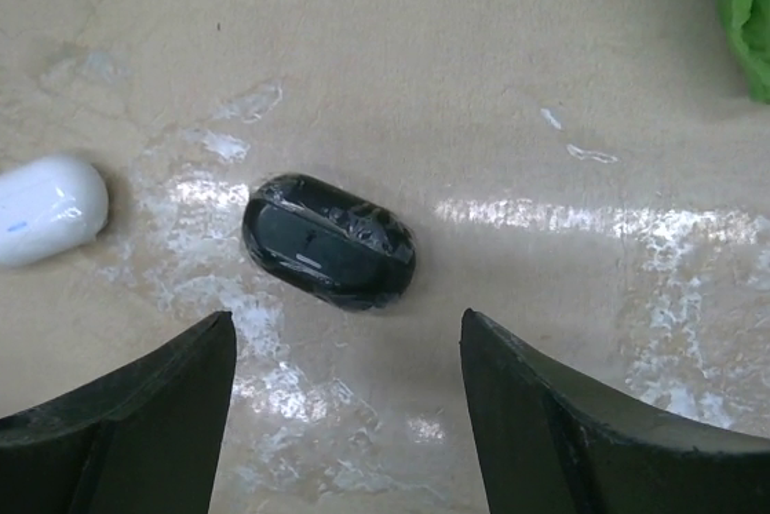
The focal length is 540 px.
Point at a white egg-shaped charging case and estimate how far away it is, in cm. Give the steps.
Location: (39, 210)
Opposite edges: (19, 168), (51, 256)
Span in pixels = √((51 - 19)² + (256 - 168)²) = 94 px
True span ≈ 3.8 cm
Depth = focal length × true span / span in pixels = 540 × 3.8 / 94 = 21.8 cm
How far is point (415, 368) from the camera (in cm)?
20.5
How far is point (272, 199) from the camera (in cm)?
19.4
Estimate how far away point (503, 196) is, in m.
0.198
